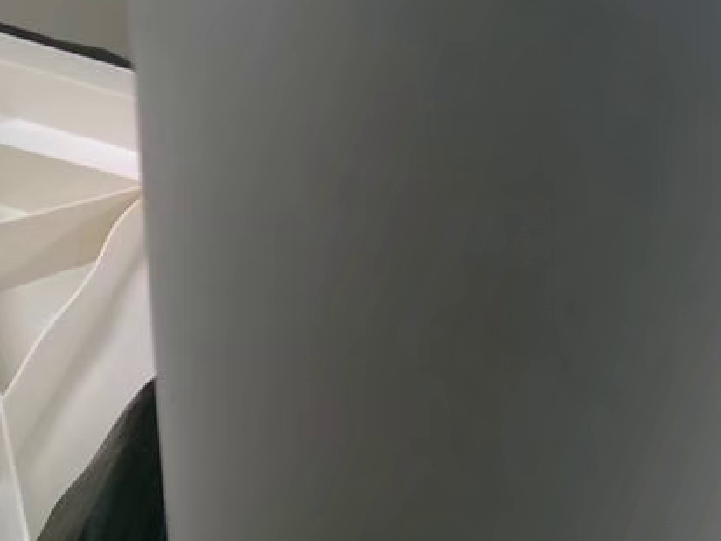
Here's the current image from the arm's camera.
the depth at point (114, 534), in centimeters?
5.8 cm
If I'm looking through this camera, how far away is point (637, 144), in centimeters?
4.7 cm
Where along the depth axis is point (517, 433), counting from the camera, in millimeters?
52 mm
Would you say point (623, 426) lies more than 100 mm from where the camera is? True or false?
false
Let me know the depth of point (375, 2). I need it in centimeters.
4.5 cm
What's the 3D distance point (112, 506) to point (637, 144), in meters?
0.051 m
